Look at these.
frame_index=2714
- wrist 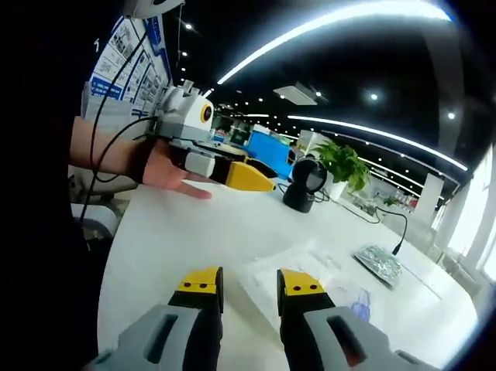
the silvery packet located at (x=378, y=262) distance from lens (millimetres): 252
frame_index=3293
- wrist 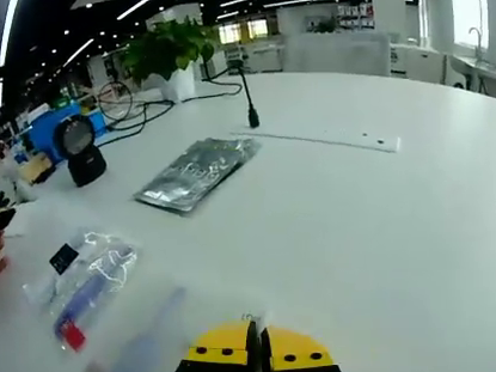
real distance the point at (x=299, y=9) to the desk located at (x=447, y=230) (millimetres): 6042
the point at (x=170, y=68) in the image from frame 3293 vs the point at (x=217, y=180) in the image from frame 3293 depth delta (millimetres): 454
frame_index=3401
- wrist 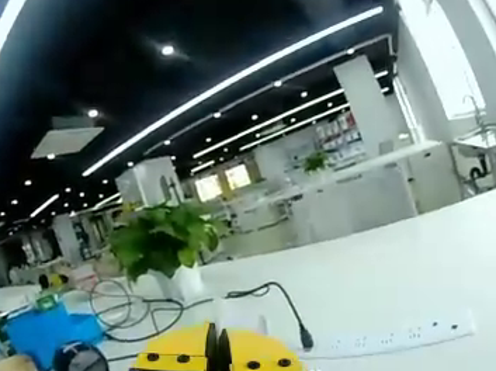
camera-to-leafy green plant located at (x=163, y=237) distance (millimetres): 809
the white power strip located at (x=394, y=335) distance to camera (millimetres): 356
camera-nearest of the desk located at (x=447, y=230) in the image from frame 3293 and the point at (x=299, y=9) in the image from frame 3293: desk located at (x=447, y=230) in the image from frame 3293
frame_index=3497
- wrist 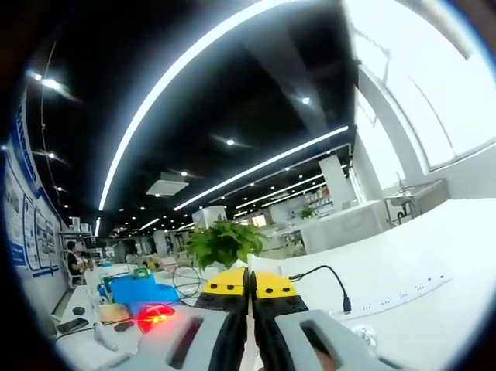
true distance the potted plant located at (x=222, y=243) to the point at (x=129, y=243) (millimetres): 6165
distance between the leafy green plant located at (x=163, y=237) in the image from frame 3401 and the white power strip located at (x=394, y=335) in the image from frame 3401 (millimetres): 643
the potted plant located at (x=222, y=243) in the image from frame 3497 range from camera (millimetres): 654
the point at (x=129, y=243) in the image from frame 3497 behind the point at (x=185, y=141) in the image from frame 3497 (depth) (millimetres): 1607
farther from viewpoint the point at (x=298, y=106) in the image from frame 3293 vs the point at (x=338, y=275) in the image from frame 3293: point at (x=298, y=106) in the image from frame 3293
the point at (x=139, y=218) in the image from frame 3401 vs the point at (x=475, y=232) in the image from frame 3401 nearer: point at (x=475, y=232) in the image from frame 3401
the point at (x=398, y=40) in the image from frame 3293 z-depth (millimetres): 3512
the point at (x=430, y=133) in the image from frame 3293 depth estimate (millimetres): 345
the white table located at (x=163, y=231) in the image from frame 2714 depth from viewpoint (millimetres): 154
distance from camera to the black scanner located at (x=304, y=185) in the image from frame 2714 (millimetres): 393
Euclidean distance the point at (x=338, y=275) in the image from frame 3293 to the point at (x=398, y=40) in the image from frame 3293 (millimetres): 5110
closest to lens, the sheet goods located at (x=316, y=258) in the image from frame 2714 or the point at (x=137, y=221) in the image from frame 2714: point at (x=137, y=221) in the image from frame 2714
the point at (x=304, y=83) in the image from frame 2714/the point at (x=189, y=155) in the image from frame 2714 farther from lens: point at (x=304, y=83) in the image from frame 2714
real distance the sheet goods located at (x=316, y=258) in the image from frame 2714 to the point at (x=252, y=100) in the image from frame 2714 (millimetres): 6335
